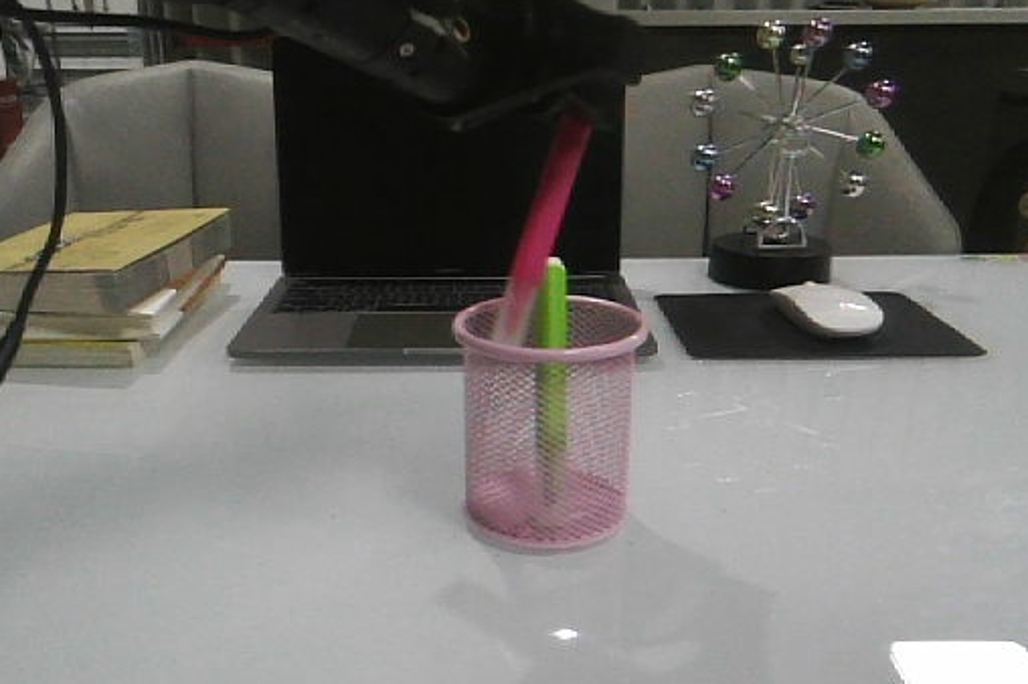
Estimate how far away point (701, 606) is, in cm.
42.4
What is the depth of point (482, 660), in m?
0.39
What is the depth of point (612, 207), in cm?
86.9
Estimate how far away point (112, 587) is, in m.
0.44
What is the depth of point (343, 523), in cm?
49.7
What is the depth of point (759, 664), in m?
0.39
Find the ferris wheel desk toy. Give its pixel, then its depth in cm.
(753, 150), 112.0 cm
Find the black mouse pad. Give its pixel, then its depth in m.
(796, 320), 0.741 m
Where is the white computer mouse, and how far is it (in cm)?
(836, 310), 73.1 cm
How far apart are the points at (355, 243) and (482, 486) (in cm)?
47.0
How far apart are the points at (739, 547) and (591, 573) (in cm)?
7.4
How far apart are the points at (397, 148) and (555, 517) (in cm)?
51.5
